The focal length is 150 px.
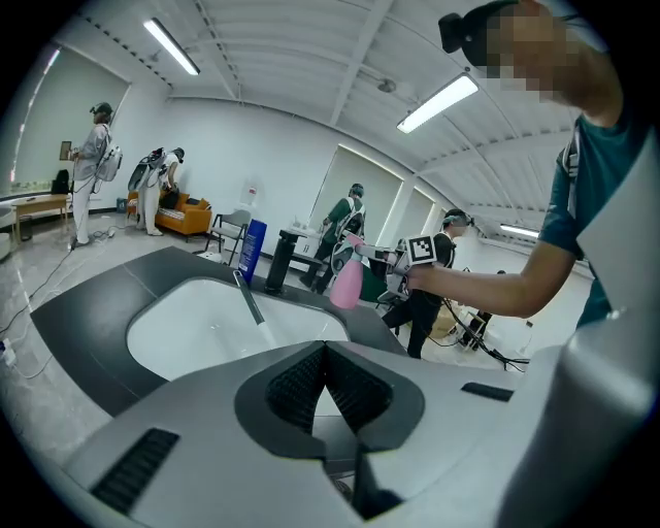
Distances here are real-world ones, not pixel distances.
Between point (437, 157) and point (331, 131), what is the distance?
81.11 inches

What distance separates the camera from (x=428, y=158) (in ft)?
7.70

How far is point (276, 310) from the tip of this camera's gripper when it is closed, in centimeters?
31.4

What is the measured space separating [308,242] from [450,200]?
3.45 meters

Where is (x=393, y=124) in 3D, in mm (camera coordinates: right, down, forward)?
(1029, -2251, 1904)

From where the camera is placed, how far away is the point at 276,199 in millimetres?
2720

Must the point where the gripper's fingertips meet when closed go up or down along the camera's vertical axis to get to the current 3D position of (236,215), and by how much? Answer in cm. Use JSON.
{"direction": "up", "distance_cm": 82.8}

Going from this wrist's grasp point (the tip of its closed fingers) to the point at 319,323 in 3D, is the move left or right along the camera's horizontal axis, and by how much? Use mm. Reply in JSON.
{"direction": "left", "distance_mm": 36}

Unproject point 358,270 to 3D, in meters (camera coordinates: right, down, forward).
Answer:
(0.076, 0.019, 0.408)

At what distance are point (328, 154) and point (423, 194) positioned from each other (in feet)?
7.67

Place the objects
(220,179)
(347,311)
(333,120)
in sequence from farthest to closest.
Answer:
1. (220,179)
2. (333,120)
3. (347,311)

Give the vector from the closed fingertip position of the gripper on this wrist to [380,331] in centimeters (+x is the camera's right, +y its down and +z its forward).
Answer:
(15.5, 16.8, 35.8)

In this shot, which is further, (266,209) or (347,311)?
(266,209)

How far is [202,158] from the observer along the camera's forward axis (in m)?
2.18

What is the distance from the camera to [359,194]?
2.15 metres

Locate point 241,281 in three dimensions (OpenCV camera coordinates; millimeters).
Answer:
(-227, 46, 369)

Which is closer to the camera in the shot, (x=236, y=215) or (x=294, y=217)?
(x=236, y=215)

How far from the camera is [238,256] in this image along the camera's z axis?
253.0 centimetres

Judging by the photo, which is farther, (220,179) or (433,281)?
(220,179)

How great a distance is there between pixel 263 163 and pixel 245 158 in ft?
1.21

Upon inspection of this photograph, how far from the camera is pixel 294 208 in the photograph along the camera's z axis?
2.84 m

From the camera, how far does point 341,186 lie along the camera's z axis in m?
2.92

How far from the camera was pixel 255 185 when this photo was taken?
97.69 inches

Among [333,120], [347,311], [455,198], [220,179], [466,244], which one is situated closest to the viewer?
[347,311]

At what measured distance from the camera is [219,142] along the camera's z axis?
85.10 inches

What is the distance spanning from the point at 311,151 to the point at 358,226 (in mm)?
1836

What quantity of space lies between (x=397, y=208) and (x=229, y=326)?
3.60 m
